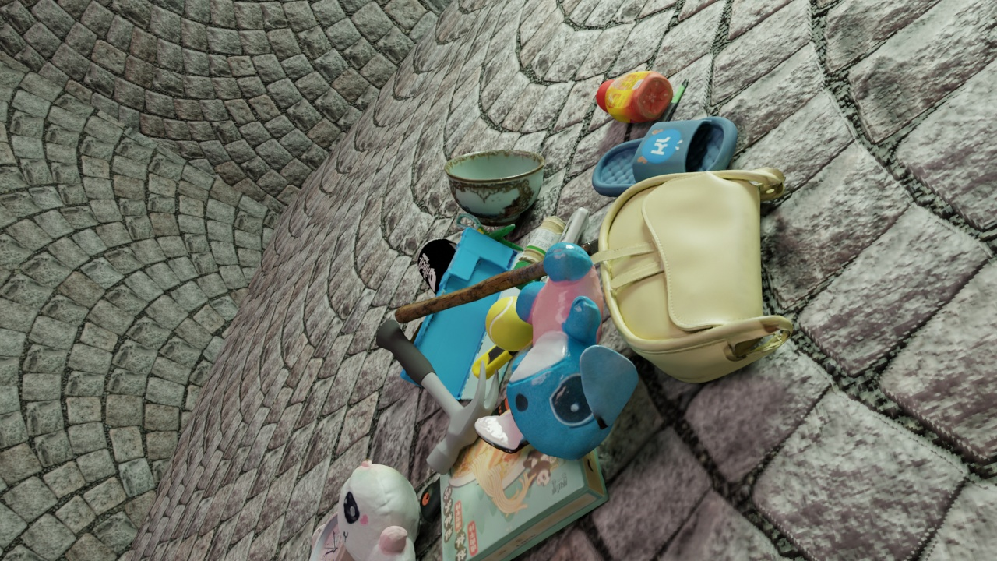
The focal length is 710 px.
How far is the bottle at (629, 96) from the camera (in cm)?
99.2
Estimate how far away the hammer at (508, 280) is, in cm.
90.7
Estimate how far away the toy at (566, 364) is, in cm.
68.0
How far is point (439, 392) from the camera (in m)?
0.895
